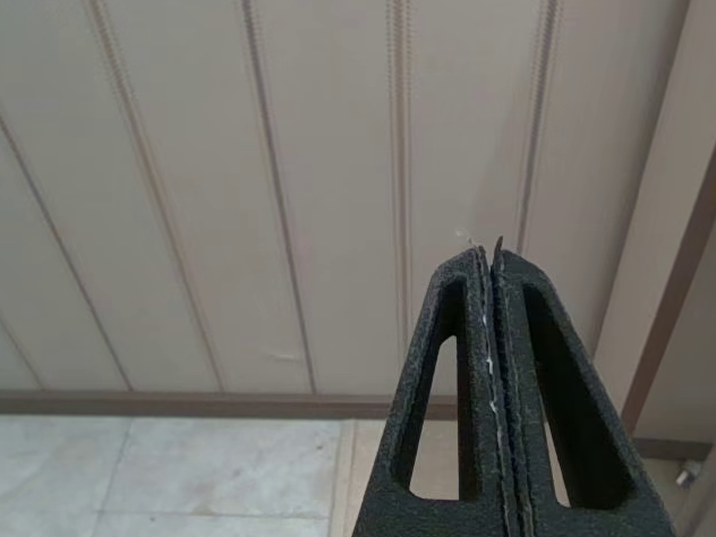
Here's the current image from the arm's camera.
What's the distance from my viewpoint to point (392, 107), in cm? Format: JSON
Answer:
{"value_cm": 64.2}
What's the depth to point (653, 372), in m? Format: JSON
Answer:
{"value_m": 0.581}
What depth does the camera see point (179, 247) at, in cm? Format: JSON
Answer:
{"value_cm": 77.5}
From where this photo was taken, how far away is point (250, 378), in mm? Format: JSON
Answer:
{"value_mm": 919}
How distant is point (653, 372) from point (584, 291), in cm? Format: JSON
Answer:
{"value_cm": 19.6}
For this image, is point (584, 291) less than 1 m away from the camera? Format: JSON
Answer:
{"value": true}
